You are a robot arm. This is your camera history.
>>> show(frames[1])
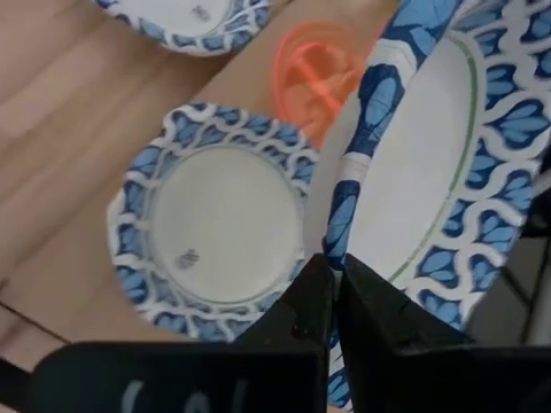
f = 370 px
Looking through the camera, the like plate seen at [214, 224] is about 30 cm away.
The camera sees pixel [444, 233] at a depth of 22 cm.
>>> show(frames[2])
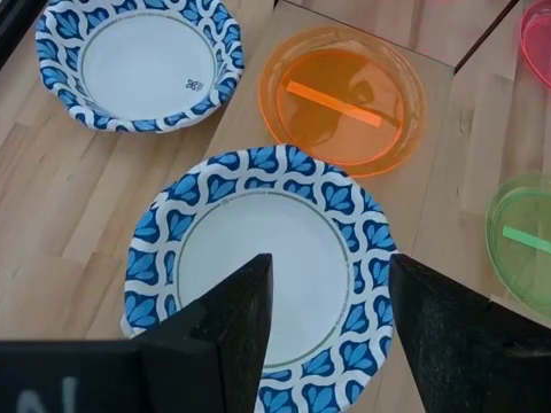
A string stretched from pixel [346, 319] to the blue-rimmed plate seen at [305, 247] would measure 6 cm.
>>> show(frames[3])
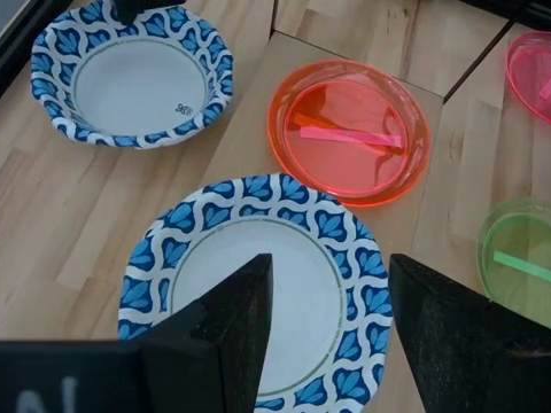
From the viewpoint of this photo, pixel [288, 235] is 29 cm away.
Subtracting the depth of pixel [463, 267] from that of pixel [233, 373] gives -31 cm.
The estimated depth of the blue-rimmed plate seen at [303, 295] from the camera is 28 cm.
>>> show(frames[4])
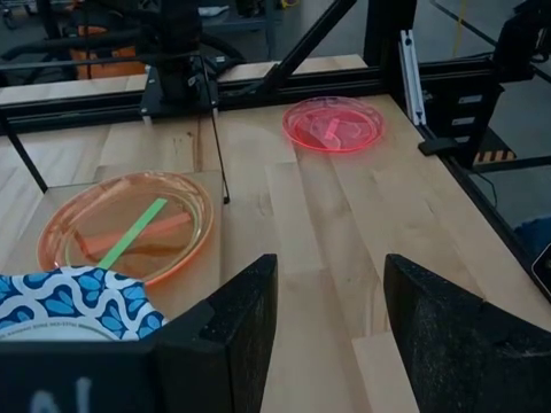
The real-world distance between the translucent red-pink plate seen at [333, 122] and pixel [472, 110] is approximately 31 cm.
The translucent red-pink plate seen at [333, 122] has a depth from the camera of 59 cm.
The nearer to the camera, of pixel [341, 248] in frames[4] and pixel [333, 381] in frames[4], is pixel [333, 381] in frames[4].
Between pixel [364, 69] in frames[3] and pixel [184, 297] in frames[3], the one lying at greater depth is pixel [364, 69] in frames[3].
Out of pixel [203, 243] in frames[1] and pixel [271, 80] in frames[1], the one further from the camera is pixel [271, 80] in frames[1].
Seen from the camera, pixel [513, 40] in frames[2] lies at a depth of 46 cm.
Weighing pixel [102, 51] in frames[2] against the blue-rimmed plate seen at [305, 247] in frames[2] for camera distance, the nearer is the blue-rimmed plate seen at [305, 247] in frames[2].
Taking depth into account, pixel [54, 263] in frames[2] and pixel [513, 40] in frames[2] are 57 cm apart.
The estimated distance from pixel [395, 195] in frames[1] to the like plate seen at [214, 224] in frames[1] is 15 cm.
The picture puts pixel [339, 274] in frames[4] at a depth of 38 cm.
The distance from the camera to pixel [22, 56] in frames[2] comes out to 38 cm.
